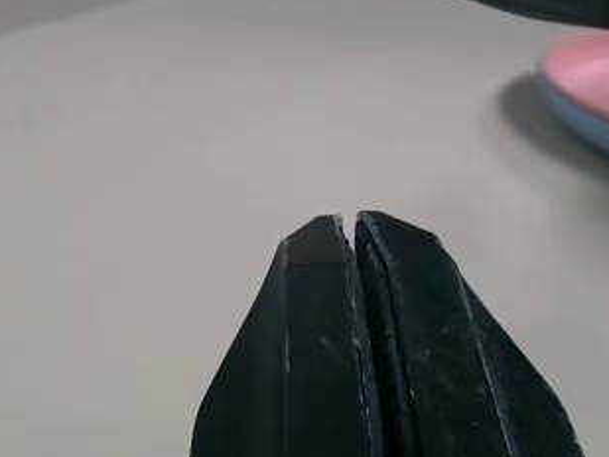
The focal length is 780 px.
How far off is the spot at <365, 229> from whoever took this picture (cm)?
8.7 cm or so.
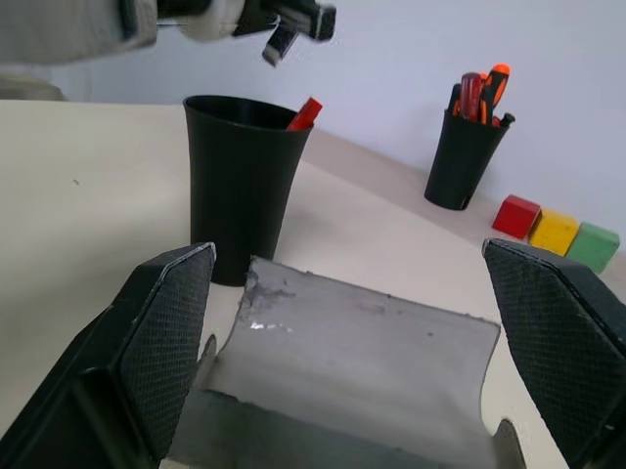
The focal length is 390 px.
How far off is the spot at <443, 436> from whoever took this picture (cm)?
18.5 cm or so.
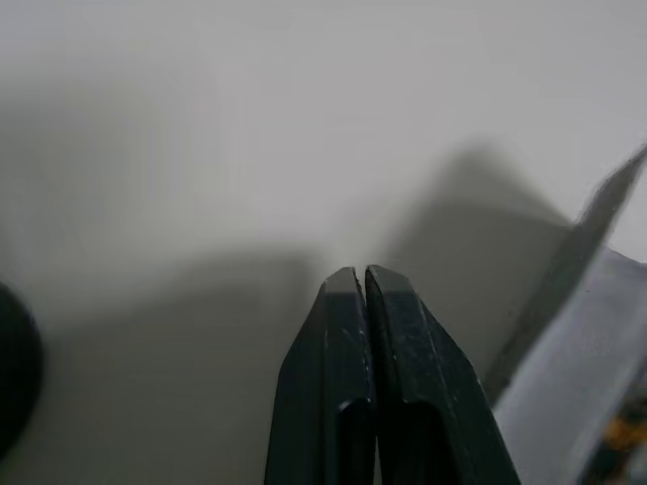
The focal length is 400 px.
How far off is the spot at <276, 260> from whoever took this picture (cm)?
11.7 cm or so.
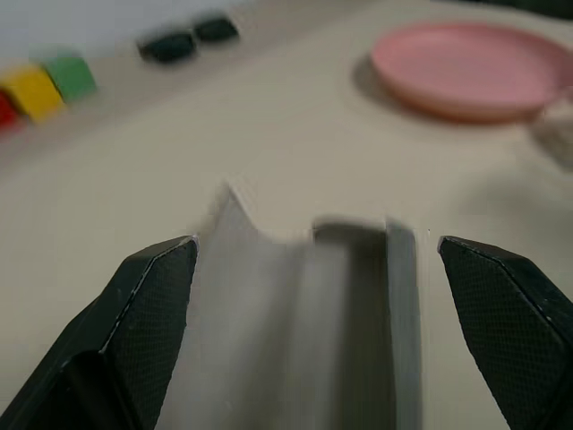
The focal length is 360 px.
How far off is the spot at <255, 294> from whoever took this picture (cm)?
19.5 cm or so.
